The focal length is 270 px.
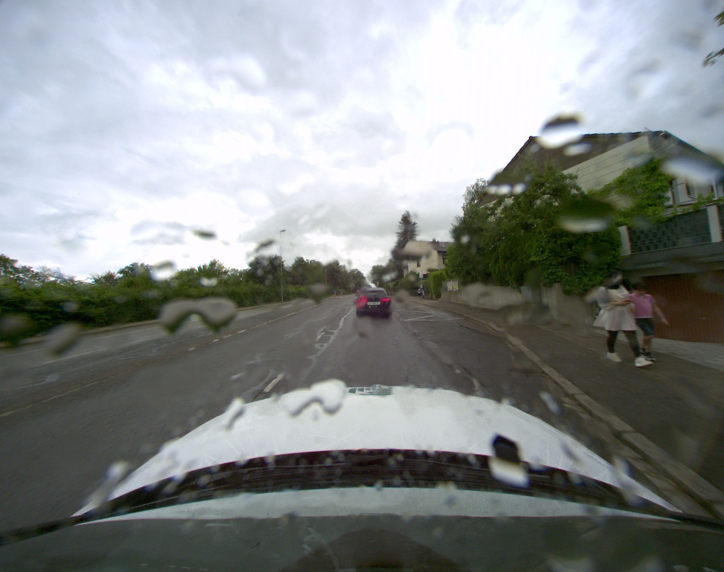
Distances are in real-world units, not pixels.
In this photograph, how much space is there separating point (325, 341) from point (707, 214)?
38.7 feet

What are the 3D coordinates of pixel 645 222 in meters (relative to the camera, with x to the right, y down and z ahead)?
(9.54, -2.09, 9.27)

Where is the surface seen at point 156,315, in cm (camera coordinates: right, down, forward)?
(-1573, 230, 2024)

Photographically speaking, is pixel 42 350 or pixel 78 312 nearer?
pixel 42 350

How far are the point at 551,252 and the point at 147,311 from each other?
80.2ft

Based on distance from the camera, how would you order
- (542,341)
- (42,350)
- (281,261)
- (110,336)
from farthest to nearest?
(281,261), (110,336), (42,350), (542,341)

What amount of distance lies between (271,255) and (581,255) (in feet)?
119

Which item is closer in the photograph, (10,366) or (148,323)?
(10,366)

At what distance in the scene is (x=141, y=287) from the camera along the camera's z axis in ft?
68.1

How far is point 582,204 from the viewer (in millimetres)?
10694

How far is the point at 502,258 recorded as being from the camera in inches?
455

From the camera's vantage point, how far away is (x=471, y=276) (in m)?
17.0

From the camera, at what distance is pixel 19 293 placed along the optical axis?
41.8ft

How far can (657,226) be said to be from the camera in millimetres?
9014

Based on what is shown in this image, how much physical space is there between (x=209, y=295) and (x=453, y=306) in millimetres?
22320

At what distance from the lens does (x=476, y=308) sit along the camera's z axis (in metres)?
14.7

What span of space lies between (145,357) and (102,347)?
3983 millimetres

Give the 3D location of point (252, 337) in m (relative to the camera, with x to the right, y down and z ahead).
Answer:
(-3.66, 1.66, 8.64)

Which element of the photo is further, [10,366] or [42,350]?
[42,350]

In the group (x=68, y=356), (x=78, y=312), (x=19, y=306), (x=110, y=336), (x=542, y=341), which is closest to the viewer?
(x=542, y=341)

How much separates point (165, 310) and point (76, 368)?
60.4 ft

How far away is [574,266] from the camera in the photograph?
29.1ft

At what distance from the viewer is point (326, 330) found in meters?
9.60
